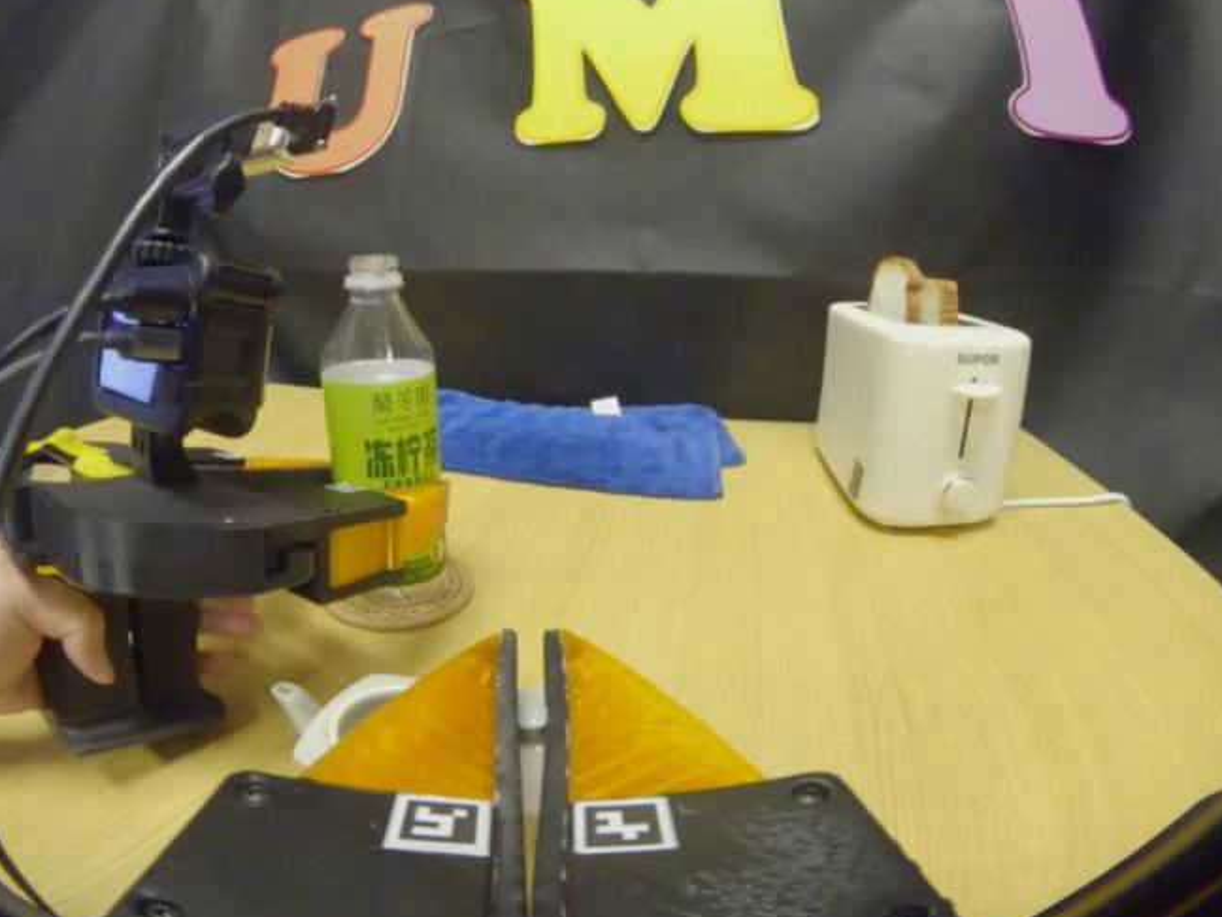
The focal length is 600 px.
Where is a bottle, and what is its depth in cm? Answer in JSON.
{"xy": [379, 359], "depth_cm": 24.7}
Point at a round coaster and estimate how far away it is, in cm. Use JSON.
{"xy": [396, 608], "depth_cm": 30.7}
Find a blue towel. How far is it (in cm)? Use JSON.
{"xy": [649, 453], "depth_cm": 55.2}
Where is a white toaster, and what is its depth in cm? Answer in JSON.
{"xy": [924, 382], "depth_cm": 34.7}
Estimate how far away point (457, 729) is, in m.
0.094
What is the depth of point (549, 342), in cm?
72.3
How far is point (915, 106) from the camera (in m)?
0.467
